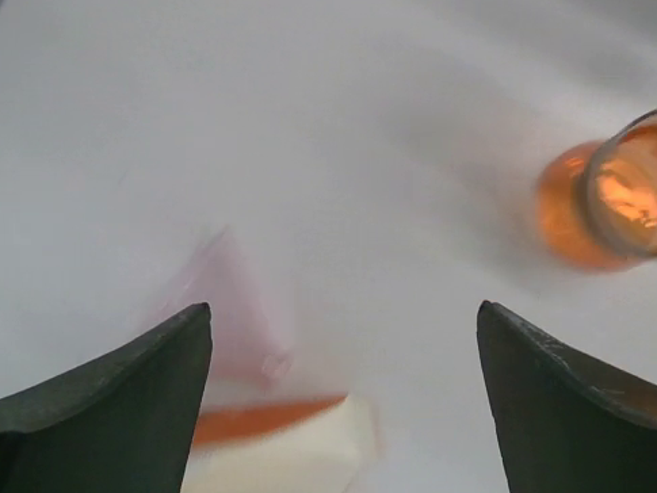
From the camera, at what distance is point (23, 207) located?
0.450 metres

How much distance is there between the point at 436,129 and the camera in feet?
1.241

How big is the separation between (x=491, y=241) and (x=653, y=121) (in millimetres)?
148

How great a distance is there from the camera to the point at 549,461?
97mm

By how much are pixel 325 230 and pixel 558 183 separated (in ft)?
0.552

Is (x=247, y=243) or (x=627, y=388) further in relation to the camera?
(x=247, y=243)

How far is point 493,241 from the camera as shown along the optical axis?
0.369 meters

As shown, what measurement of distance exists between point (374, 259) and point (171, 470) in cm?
28.2

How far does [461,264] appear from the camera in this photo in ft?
1.226

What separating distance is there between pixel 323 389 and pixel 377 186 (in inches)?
6.14

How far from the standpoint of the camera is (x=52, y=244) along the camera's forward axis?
44.4cm

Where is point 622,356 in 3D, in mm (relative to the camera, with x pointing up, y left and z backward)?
(-75, -201, -351)

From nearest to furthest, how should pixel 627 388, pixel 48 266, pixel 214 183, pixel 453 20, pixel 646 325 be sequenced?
pixel 627 388 → pixel 646 325 → pixel 453 20 → pixel 214 183 → pixel 48 266

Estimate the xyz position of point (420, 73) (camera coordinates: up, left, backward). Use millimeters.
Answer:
(125, -67, -381)

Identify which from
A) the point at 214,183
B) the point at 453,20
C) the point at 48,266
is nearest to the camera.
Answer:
the point at 453,20

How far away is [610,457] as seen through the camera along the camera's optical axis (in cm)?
7.3

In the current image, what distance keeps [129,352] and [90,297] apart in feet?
1.196

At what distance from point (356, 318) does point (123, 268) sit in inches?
7.58

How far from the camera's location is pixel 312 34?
0.399 metres

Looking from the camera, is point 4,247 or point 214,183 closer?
point 214,183

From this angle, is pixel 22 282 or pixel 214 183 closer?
pixel 214 183

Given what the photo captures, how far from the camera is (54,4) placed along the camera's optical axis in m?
0.445

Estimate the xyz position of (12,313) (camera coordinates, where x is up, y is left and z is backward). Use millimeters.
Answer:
(-56, 265, -452)
